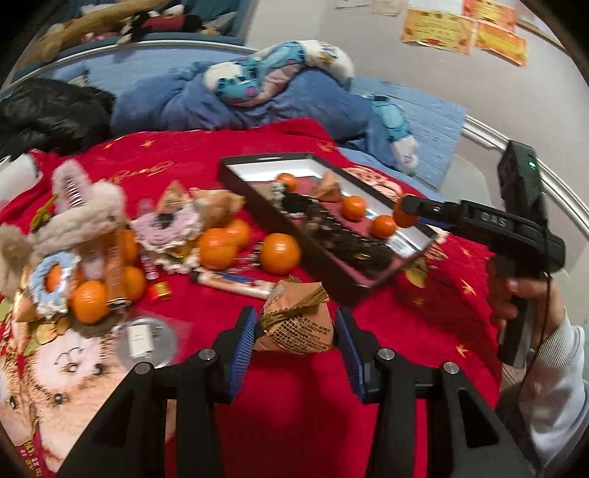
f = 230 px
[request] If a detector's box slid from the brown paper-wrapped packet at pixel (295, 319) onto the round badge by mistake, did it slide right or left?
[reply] left
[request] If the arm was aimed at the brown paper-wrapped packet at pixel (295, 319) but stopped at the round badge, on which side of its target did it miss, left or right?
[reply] left
